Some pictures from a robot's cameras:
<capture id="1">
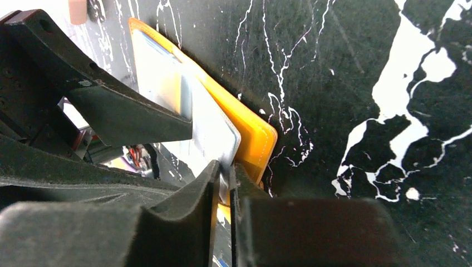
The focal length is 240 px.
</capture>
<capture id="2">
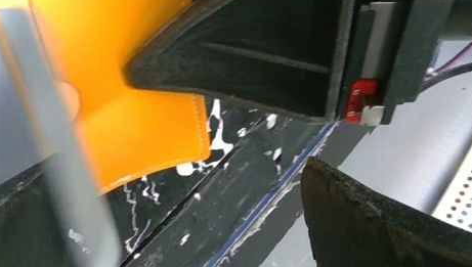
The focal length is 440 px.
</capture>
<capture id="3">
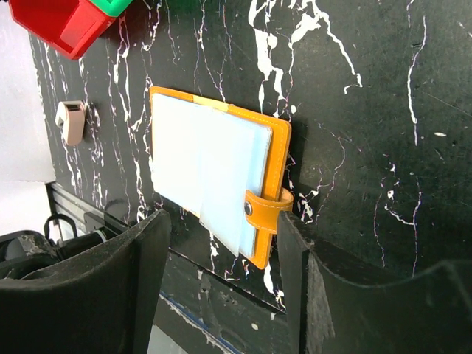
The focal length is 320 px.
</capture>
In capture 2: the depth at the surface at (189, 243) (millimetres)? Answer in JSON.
{"value_mm": 275}
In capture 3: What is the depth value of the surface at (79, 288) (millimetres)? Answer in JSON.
{"value_mm": 64}
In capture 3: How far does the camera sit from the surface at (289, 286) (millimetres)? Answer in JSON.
{"value_mm": 113}
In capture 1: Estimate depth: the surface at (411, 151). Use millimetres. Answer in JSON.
{"value_mm": 78}
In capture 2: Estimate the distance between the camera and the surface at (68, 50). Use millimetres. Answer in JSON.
{"value_mm": 157}
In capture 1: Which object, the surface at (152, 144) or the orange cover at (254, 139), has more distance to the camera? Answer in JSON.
{"value": "surface at (152, 144)"}
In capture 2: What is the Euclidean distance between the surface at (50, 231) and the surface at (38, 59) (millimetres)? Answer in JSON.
{"value_mm": 57}
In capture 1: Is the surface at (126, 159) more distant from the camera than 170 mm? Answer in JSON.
{"value": true}
